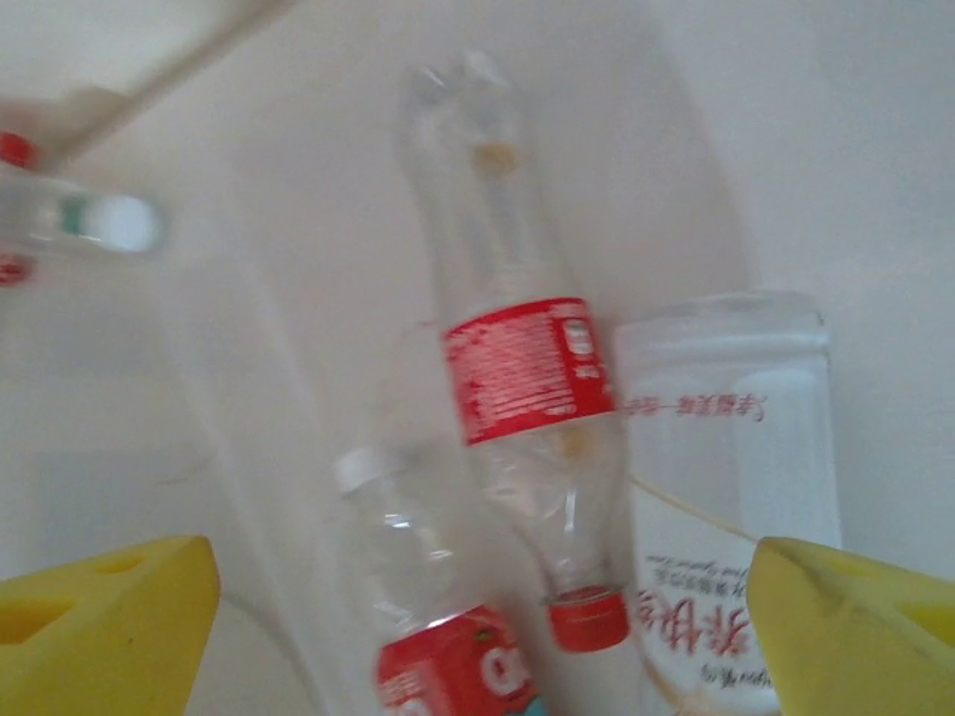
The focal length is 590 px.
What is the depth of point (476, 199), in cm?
27.1
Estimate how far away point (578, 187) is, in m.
0.27
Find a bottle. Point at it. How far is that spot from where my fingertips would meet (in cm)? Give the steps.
Where the fingertips would meet: pixel (483, 567), depth ≈ 9.4 cm
Bottle: pixel (542, 428), depth ≈ 21.1 cm
Ahead = object depth - fingertip depth = 21.1 - 9.4 = 11.7 cm
Right of the fingertips ≈ 2.3 cm
Down from the fingertips ≈ -0.8 cm
Straight-line distance = sqrt(ahead^2 + right^2 + down^2) = sqrt(11.7^2 + 2.3^2 + (-0.8)^2) = 12.0 cm
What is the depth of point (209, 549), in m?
0.09
